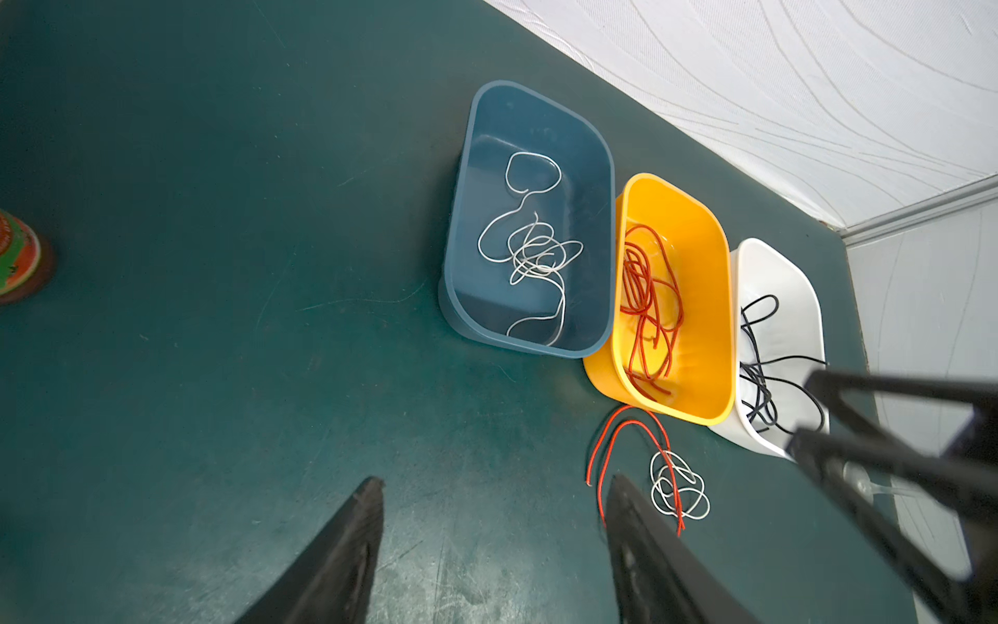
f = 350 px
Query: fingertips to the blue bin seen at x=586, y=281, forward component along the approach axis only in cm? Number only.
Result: 27.3
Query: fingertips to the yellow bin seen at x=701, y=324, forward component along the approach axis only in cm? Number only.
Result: 29.8
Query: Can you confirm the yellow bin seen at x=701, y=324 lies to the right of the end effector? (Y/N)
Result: Y
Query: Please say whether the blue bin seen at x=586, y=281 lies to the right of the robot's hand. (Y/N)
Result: Y
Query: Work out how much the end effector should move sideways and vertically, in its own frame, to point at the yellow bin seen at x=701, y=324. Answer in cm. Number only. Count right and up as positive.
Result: [24.9, -12.3]
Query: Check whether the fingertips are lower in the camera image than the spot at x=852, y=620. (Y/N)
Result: N
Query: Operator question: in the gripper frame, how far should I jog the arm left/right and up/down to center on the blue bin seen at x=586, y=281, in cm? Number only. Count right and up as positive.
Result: [9.6, -5.8]
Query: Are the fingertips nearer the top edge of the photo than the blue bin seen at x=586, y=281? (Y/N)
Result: N
